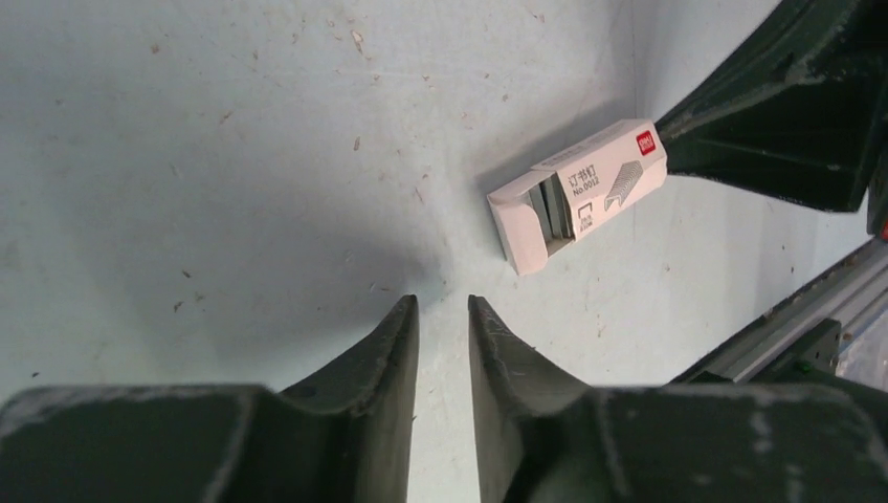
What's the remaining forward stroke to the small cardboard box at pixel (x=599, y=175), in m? 0.047
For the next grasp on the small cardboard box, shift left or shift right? right
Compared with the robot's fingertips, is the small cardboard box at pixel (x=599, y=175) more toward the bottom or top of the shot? top
